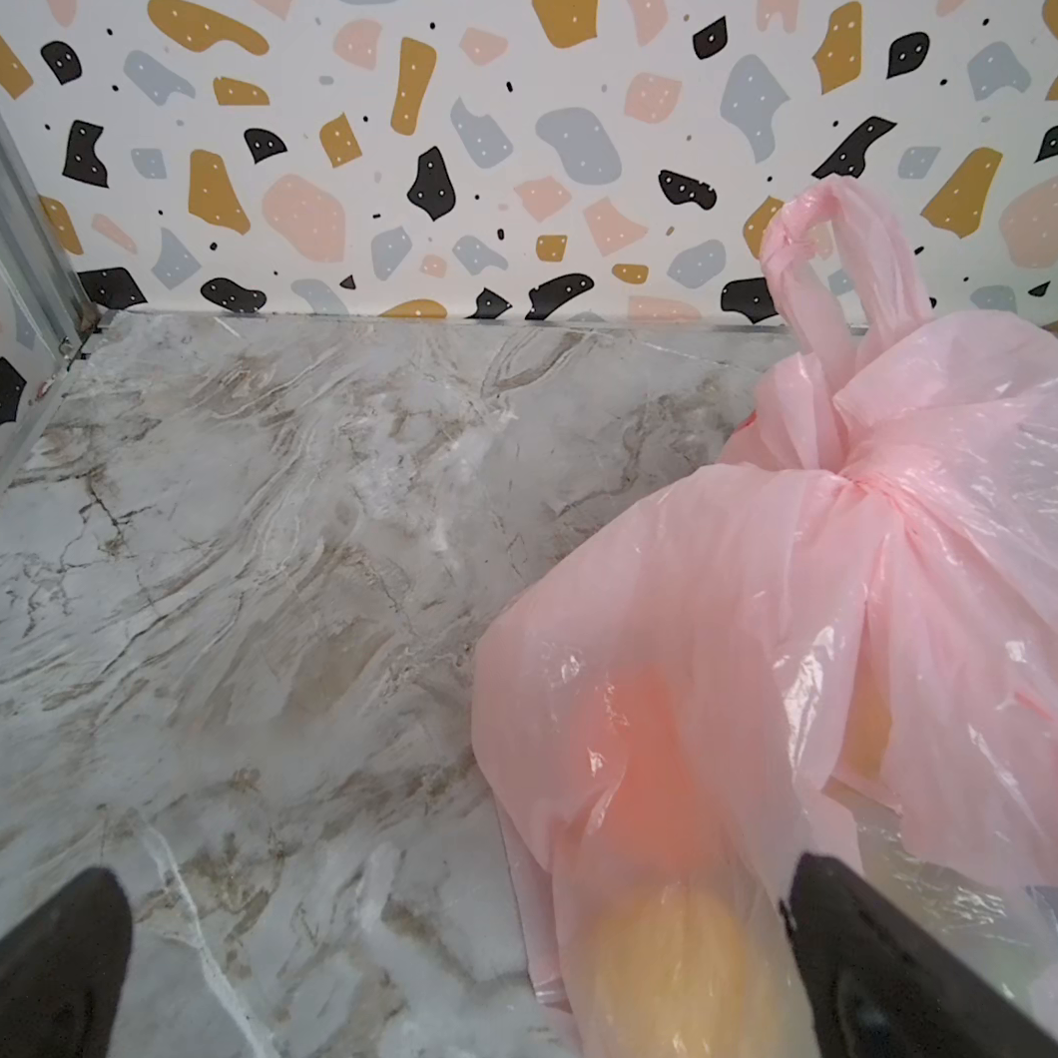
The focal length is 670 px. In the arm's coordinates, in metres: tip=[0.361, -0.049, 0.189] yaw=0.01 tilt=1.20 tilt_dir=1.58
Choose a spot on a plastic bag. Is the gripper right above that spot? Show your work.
Plastic bag: at (983, 611)
Spot straight below the gripper: (469, 1048)
Gap right in the picture ≈ 0.124 m
Gap up in the picture ≈ 0.065 m
Picture right, in the arm's axes = (cos(yaw), sin(yaw)) = (cos(0.01), sin(0.01)) = (1.000, 0.010)
Picture up, in the arm's axes = (-sin(yaw), cos(yaw)) = (-0.010, 1.000)
Move = gap right × picture right + gap up × picture up = 0.124 × (1.000, 0.010) + 0.065 × (-0.010, 1.000) = (0.123, 0.066) m
Target = tip + move = (0.361, -0.049) + (0.123, 0.066) = (0.484, 0.017) m
Length of the move = √(0.123² + 0.066²) = 0.140 m
Lined up (within 0.02 m)? 0.140 ≥ 0.02, so no
